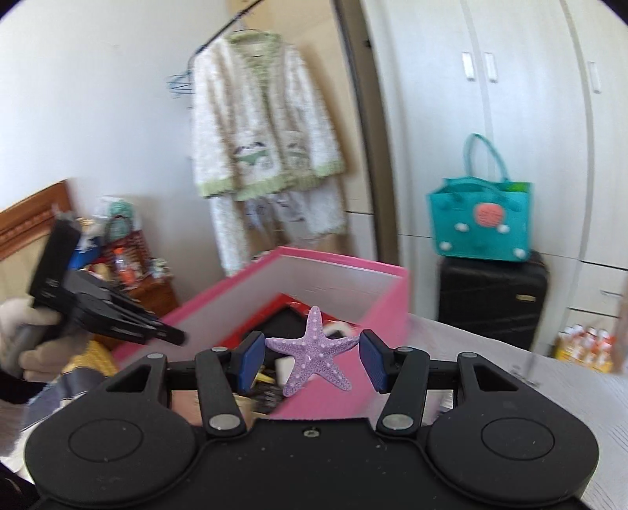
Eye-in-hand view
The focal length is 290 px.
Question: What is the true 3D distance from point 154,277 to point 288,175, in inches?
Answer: Just about 27.0 in.

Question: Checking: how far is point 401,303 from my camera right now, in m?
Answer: Around 0.321 m.

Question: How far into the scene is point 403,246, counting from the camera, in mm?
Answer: 1097 mm.

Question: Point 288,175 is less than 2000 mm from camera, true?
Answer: yes

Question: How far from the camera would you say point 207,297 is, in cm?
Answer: 35.9 cm from the camera.

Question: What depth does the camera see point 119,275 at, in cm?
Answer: It's roughly 103.3 cm from the lens.

